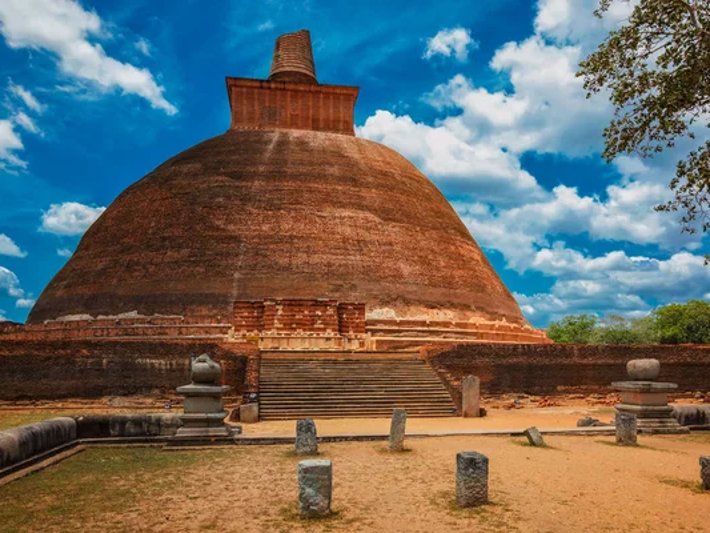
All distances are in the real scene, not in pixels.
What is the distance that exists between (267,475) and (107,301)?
1696cm

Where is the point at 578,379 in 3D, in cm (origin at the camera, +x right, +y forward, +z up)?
(606, 1640, -305)

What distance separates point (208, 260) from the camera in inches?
868

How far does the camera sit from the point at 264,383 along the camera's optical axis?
1413cm

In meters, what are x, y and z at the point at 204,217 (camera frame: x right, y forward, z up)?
(-5.73, 23.24, 1.85)

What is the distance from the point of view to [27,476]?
659 centimetres

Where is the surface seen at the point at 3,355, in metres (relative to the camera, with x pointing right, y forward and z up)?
(-8.05, 14.04, -2.03)

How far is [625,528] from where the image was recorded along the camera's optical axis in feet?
15.7

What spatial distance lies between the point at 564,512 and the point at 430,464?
2.40 metres

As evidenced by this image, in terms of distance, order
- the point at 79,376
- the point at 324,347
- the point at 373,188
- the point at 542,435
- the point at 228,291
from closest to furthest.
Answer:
the point at 542,435, the point at 79,376, the point at 324,347, the point at 228,291, the point at 373,188

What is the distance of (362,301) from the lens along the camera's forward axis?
2131 centimetres

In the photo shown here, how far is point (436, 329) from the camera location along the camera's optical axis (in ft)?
69.5

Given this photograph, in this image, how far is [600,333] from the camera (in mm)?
45803

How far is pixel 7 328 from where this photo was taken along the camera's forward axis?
23521mm

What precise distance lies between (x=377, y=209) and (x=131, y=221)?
9.87 meters

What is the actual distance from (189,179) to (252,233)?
4411mm

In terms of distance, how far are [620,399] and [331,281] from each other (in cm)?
1020

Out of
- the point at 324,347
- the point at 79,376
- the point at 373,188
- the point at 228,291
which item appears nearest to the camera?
the point at 79,376

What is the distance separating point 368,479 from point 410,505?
4.02 ft

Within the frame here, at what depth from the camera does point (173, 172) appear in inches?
1014

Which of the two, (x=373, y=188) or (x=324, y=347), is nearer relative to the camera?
(x=324, y=347)

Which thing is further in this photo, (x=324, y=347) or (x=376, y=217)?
(x=376, y=217)

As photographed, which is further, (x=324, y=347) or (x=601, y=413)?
(x=324, y=347)
